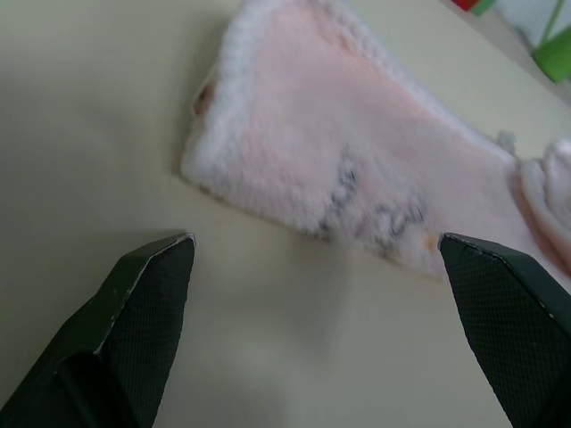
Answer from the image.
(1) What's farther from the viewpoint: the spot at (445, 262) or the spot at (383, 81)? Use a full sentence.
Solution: Of the spot at (445, 262) and the spot at (383, 81), the more distant from the viewpoint is the spot at (383, 81).
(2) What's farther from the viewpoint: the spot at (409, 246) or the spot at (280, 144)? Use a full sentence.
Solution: Of the spot at (409, 246) and the spot at (280, 144), the more distant from the viewpoint is the spot at (409, 246).
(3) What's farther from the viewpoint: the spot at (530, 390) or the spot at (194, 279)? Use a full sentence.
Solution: Of the spot at (530, 390) and the spot at (194, 279), the more distant from the viewpoint is the spot at (194, 279).
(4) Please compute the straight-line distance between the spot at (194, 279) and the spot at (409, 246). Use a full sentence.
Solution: In the real scene, the spot at (194, 279) and the spot at (409, 246) are separated by 8.3 centimetres, point to point.
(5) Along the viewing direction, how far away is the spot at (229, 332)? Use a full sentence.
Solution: The camera sees the spot at (229, 332) at a depth of 9.9 centimetres.
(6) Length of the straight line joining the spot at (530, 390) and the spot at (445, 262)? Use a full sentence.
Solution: The straight-line distance between the spot at (530, 390) and the spot at (445, 262) is 3.8 centimetres.
